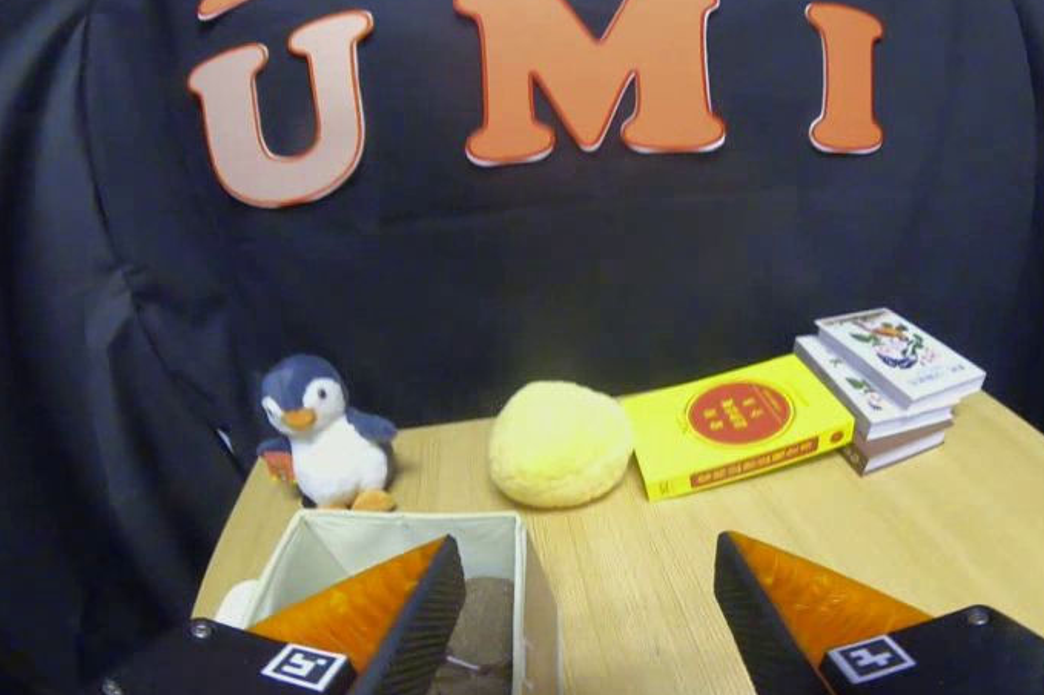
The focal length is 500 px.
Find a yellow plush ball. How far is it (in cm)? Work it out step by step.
Location: (558, 445)
Edge pixels: (488, 444), (631, 444)
Size in pixels = 631 - 488 = 143 px
Physical size: about 15.1 cm
Distance = focal length * physical size / size in pixels = 500 * 15.1 / 143 = 52.8 cm
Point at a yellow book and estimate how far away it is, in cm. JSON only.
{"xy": [756, 418], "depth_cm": 58.3}
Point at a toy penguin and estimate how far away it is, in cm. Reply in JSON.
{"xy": [333, 441], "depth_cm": 49.8}
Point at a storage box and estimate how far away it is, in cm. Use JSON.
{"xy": [333, 545], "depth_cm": 35.9}
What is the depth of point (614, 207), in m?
0.678
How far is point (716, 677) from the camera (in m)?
0.319
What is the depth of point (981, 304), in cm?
85.6
